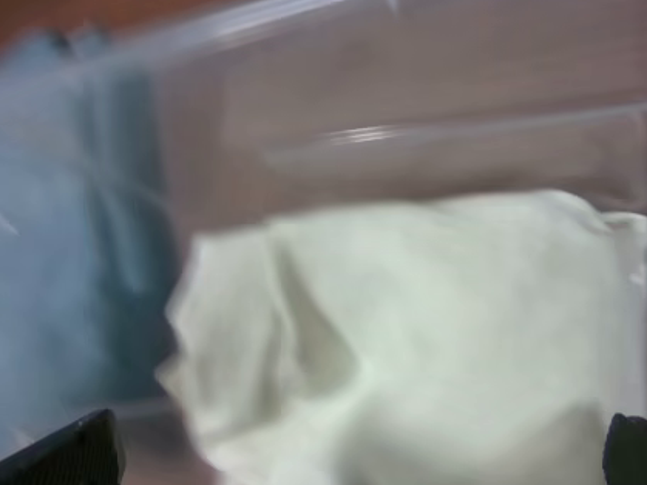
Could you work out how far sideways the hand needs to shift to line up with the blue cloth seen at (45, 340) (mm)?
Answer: 166 millimeters to the left.
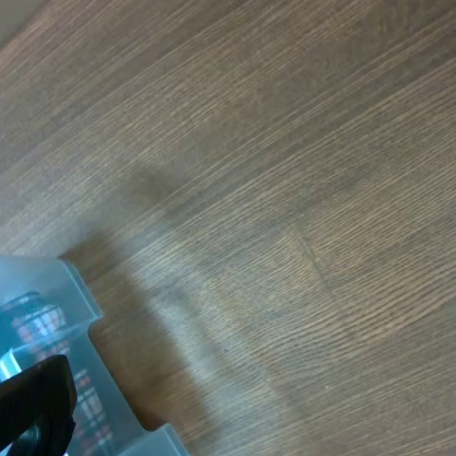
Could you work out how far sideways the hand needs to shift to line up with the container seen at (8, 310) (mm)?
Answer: 196 millimeters to the left.
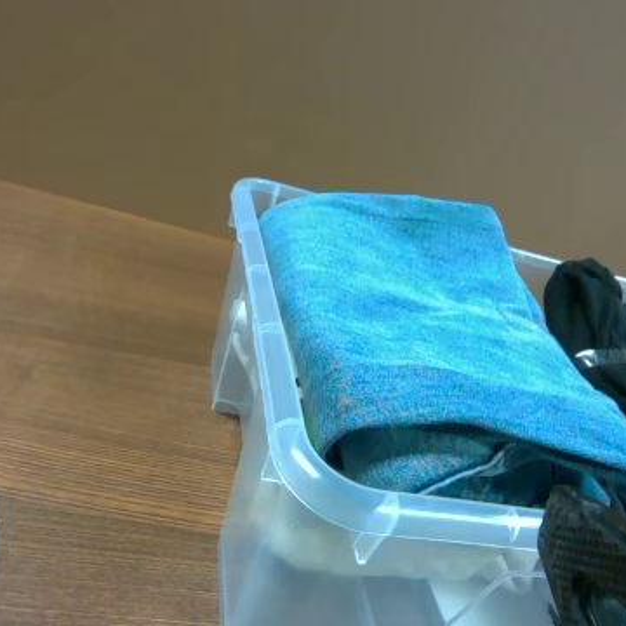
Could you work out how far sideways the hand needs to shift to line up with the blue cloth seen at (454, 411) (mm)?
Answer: 69 millimeters to the right.
